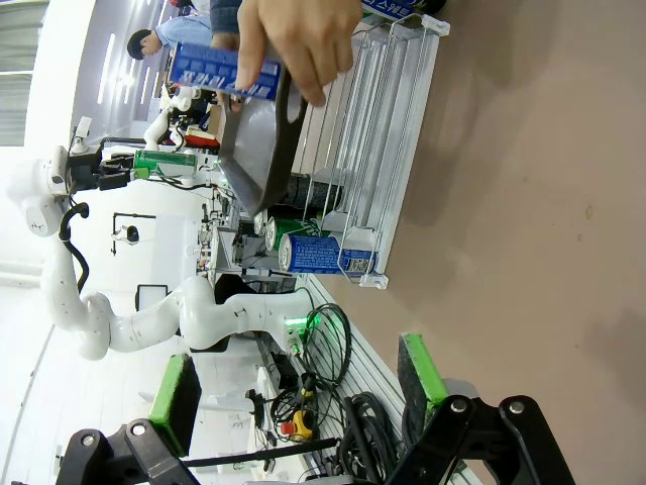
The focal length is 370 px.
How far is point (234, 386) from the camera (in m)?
3.330
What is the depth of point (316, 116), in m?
0.820
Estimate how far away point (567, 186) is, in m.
0.265
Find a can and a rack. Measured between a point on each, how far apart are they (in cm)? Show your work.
Can: pixel (277, 227), depth: about 54.3 cm
Rack: pixel (368, 123), depth: about 57.5 cm
Offset in the image plane: about 22.5 cm
Depth offset = 57.5 - 54.3 = 3.2 cm
Distance = sqrt(offset in the image plane^2 + depth offset^2) = sqrt(22.5^2 + 3.2^2) = 22.7 cm
